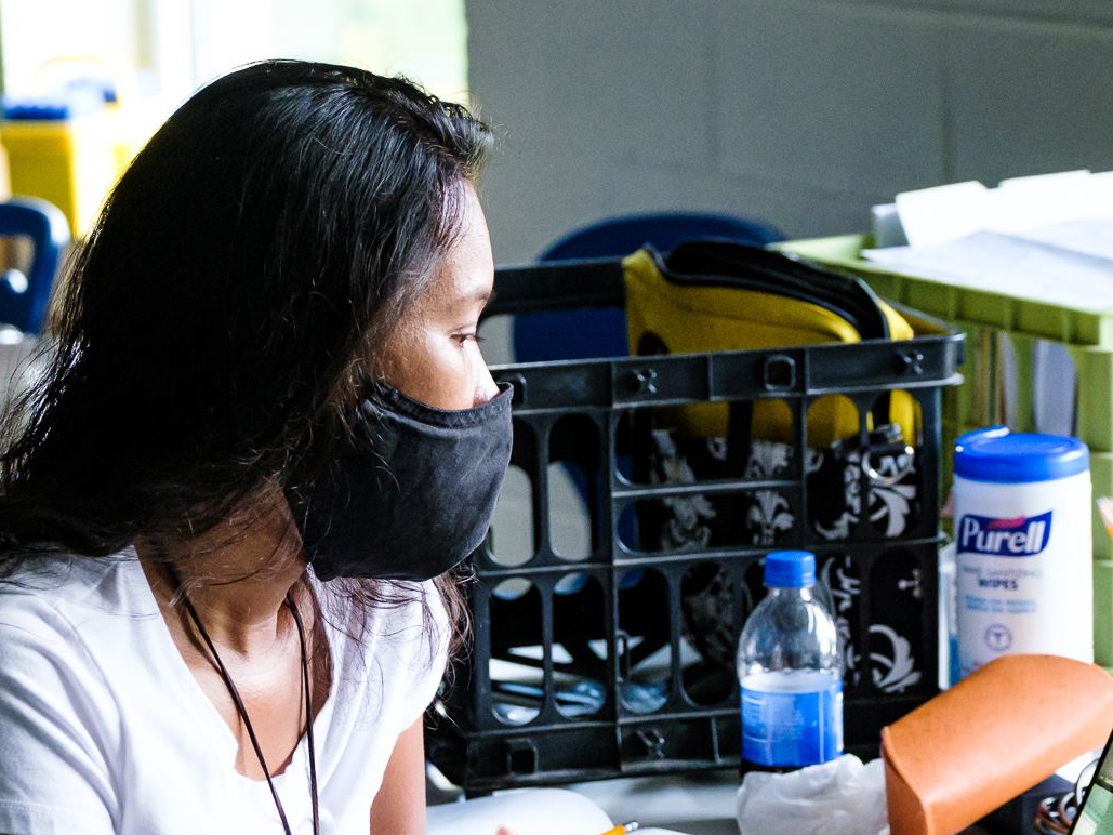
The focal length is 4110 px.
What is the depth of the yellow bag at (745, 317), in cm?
290.2
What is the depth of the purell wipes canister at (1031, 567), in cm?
275.7
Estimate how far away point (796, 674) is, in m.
2.731
